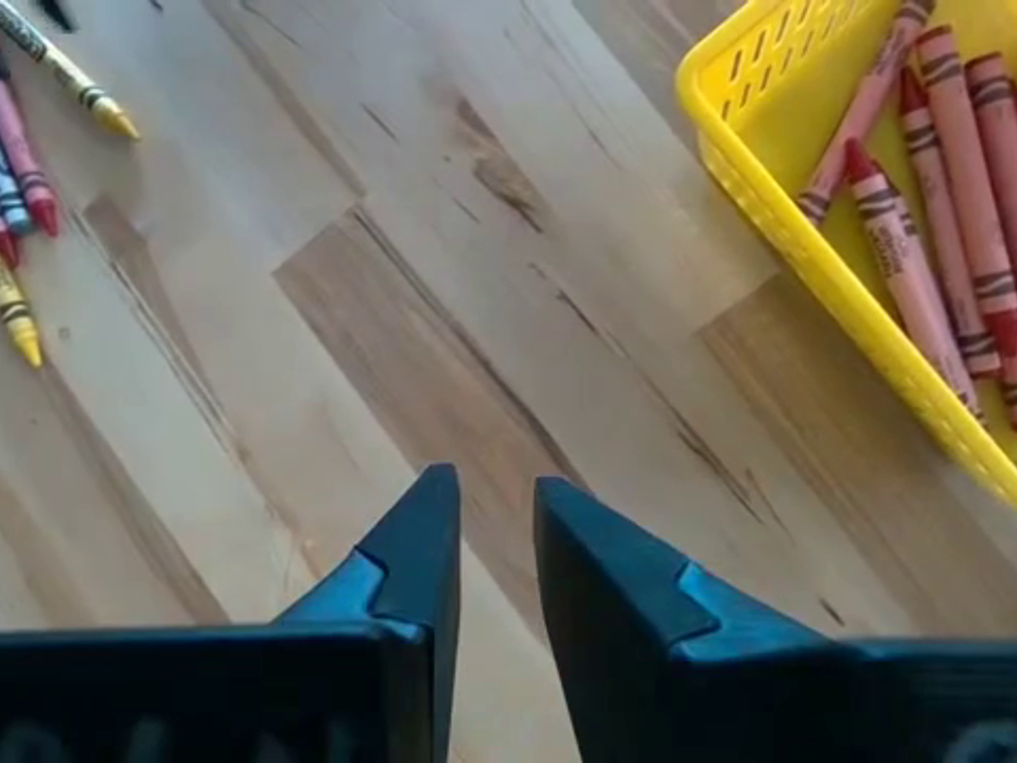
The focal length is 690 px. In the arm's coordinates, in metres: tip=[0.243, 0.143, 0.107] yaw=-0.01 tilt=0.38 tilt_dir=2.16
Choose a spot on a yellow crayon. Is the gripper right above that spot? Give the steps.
Yellow crayon: pixel (13, 308)
Where the gripper would land: (559, 423)
Gap right in the picture ≈ -0.195 m
Gap up in the picture ≈ 0.038 m
Picture right, in the arm's axes = (cos(yaw), sin(yaw)) = (cos(-0.01), sin(-0.01)) = (1.000, -0.010)
Picture up, in the arm's axes = (-sin(yaw), cos(yaw)) = (0.010, 1.000)
Move = gap right · picture right + gap up · picture up = -0.195 · (1.000, -0.010) + 0.038 · (0.010, 1.000) = (-0.195, 0.040) m
New position = tip + move = (0.243, 0.143) + (-0.195, 0.040) = (0.048, 0.183) m
Length of the move = √((-0.195)² + 0.040²) = 0.199 m
Lined up (within 0.02 m)? 0.199 ≥ 0.02, so no
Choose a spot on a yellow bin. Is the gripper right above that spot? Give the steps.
Yellow bin: pixel (776, 66)
Where the gripper would land: (559, 423)
Gap right in the picture ≈ 0.060 m
Gap up in the picture ≈ 0.104 m
Picture right, in the arm's axes = (cos(yaw), sin(yaw)) = (cos(-0.01), sin(-0.01)) = (1.000, -0.010)
Picture up, in the arm's axes = (-sin(yaw), cos(yaw)) = (0.010, 1.000)
Move = gap right · picture right + gap up · picture up = 0.060 · (1.000, -0.010) + 0.104 · (0.010, 1.000) = (0.061, 0.103) m
New position = tip + move = (0.243, 0.143) + (0.061, 0.103) = (0.304, 0.246) m
Length of the move = √(0.061² + 0.103²) = 0.120 m
Lined up (within 0.02 m)? 0.120 ≥ 0.02, so no
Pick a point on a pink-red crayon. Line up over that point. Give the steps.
Pink-red crayon: pixel (861, 128)
Where the gripper would land: (559, 423)
Gap right in the picture ≈ 0.085 m
Gap up in the picture ≈ 0.089 m
Picture right, in the arm's axes = (cos(yaw), sin(yaw)) = (cos(-0.01), sin(-0.01)) = (1.000, -0.010)
Picture up, in the arm's axes = (-sin(yaw), cos(yaw)) = (0.010, 1.000)
Move = gap right · picture right + gap up · picture up = 0.085 · (1.000, -0.010) + 0.089 · (0.010, 1.000) = (0.086, 0.088) m
New position = tip + move = (0.243, 0.143) + (0.086, 0.088) = (0.329, 0.231) m
Length of the move = √(0.086² + 0.088²) = 0.123 m
Lined up before moving (within 0.02 m)? 0.123 ≥ 0.02, so no
